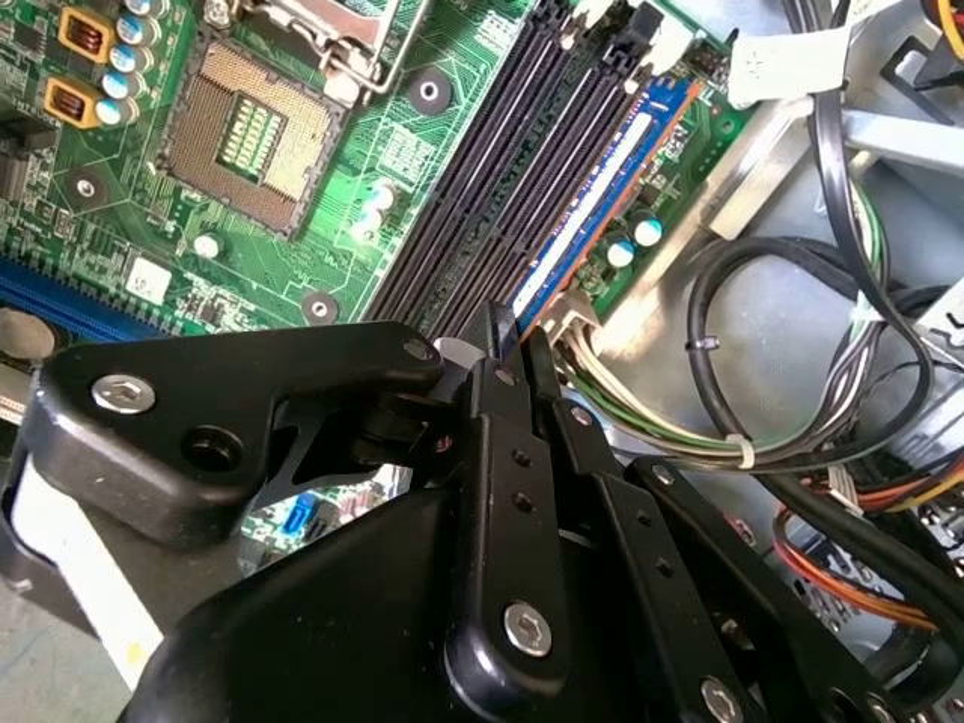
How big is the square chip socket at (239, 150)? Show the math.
Real span ≈ 4.1 cm
Edge pixels: (214, 198), (281, 74)
Apparent span = √((281 − 214)² + (198 − 74)²) = 141 px
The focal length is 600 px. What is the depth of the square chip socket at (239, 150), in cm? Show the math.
Distance = focal length × real span ÷ apparent span = 600 × 4.1 ÷ 141 = 17.4 cm
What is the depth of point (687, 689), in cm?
6.4
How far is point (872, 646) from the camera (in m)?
0.213
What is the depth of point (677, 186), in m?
0.174
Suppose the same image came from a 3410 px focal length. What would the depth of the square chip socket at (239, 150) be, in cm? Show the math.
Distance = focal length × real span ÷ apparent span = 3410 × 4.1 ÷ 141 = 99.2 cm
